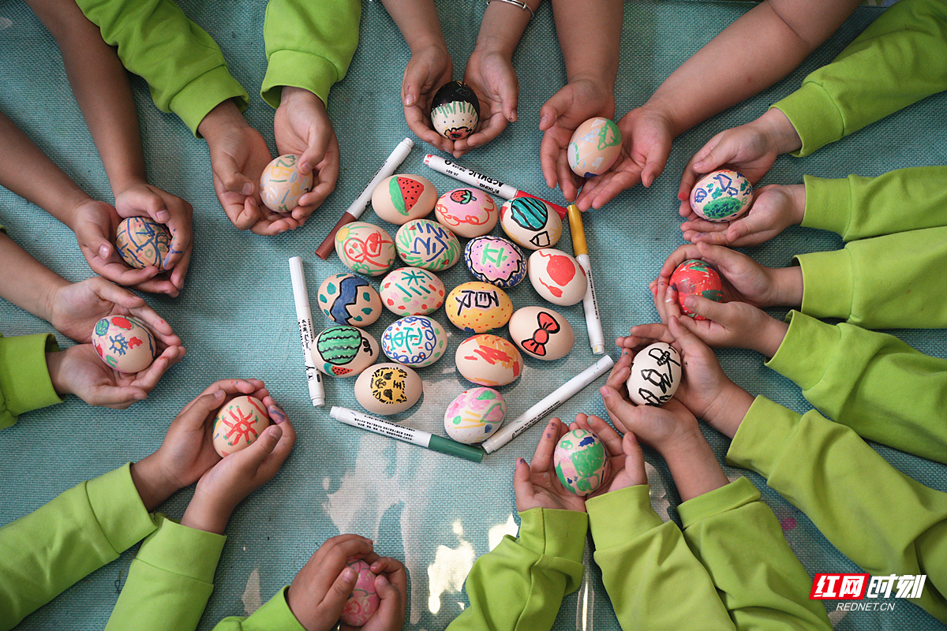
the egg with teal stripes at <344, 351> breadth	1.6 in
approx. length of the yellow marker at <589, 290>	5.3 in
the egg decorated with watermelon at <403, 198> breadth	1.7 in
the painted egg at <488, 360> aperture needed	1.6 in
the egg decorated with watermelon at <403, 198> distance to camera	22.3 in
